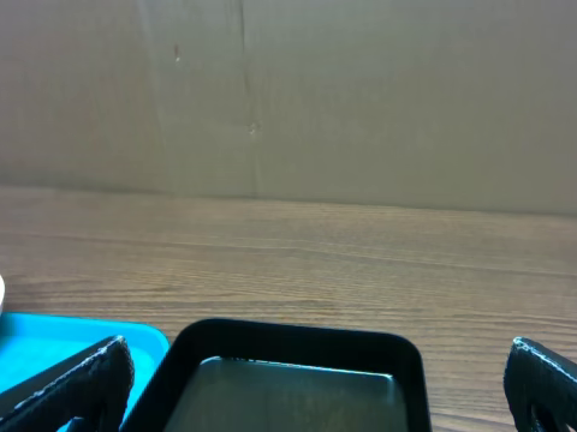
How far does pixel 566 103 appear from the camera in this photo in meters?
0.497

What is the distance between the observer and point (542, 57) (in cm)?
47.8

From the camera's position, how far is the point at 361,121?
0.562 metres

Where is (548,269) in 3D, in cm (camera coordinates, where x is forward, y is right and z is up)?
(44.2, 31.1, -6.4)

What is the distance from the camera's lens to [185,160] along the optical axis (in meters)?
0.647

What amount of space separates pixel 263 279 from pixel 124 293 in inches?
5.88

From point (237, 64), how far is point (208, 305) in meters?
0.342

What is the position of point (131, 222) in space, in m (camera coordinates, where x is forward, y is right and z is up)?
(0.591, -0.230, -0.010)

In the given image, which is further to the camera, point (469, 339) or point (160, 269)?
point (160, 269)

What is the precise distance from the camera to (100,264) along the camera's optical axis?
0.486 meters

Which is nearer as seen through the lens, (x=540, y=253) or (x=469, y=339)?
(x=469, y=339)

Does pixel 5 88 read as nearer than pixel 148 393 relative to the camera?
No

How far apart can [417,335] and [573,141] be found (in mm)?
391

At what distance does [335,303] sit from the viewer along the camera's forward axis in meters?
0.403

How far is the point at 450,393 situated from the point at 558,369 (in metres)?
0.260

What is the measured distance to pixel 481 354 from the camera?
12.95 inches

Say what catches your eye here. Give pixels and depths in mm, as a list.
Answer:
- cardboard wall [417, 97]: 532 mm

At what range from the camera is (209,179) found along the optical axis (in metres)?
0.654
